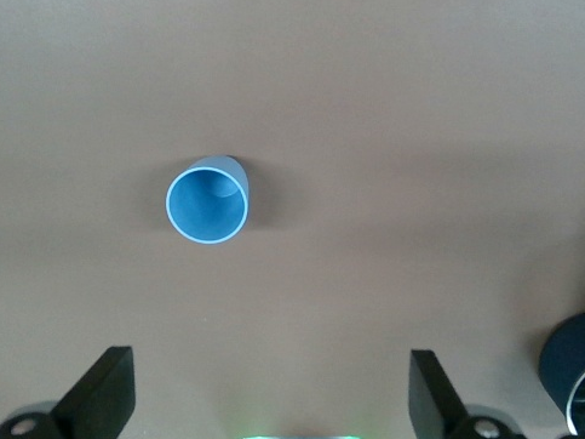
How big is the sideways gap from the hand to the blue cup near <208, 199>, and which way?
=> Left 9.9 cm.
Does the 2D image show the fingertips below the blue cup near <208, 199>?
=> Yes.
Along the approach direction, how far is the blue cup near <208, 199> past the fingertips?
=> 38.3 cm.
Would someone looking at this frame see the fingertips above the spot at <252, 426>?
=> Yes.
